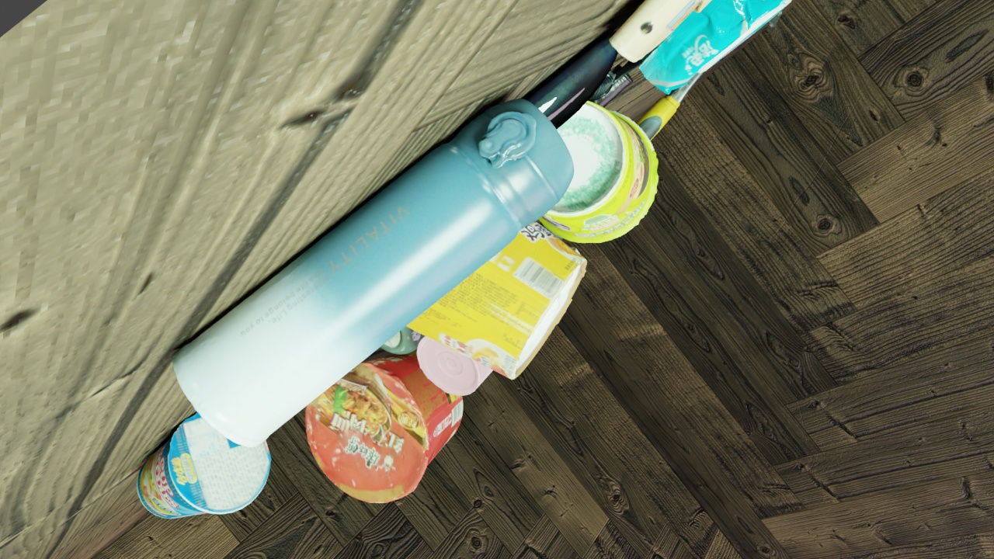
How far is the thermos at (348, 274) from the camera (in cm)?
36.5
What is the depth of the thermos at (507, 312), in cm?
68.0
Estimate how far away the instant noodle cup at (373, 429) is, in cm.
71.5
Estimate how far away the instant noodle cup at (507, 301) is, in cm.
55.4
